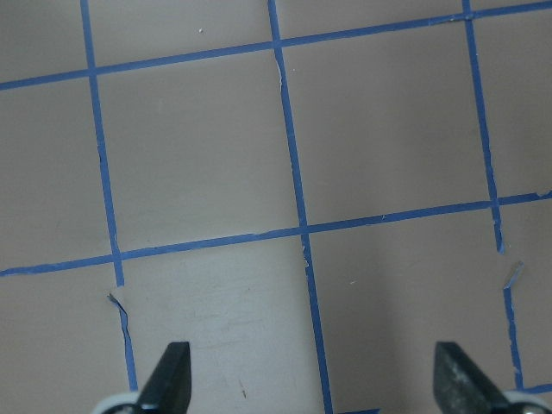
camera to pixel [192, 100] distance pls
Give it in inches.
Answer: 20.1 in
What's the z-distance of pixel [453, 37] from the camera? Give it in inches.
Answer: 20.0 in
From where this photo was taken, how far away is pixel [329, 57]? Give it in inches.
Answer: 20.1 in
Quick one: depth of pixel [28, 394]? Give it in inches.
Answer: 20.1 in
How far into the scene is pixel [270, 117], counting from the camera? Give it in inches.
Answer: 20.1 in
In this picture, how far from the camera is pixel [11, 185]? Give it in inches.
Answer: 20.2 in
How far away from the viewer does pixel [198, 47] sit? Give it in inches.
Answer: 20.2 in
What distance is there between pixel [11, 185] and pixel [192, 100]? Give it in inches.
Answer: 10.1 in
